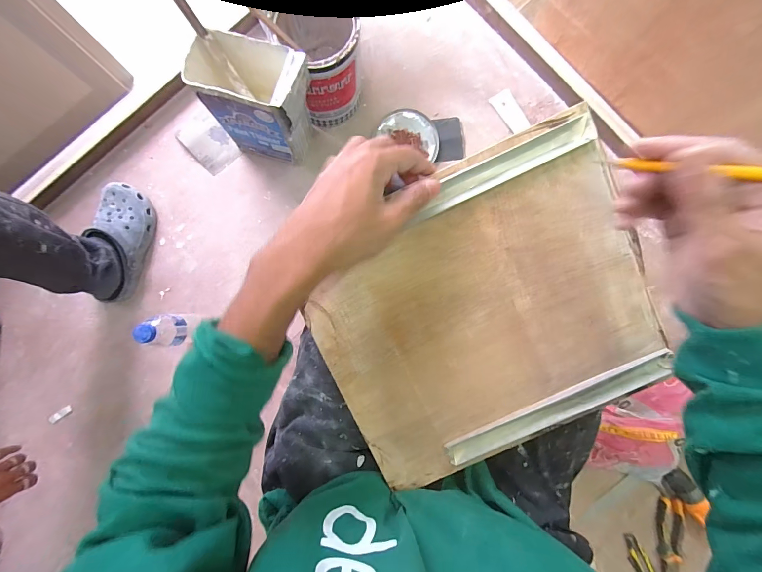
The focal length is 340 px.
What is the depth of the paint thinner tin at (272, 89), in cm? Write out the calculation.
Opposite edges: (245, 35), (245, 150)
Physical span ~ 22.0 cm
Span in pixels = 150 - 35 = 115 px
Depth = focal length * physical span / span in pixels = 340 * 22.0 / 115 = 65.0 cm
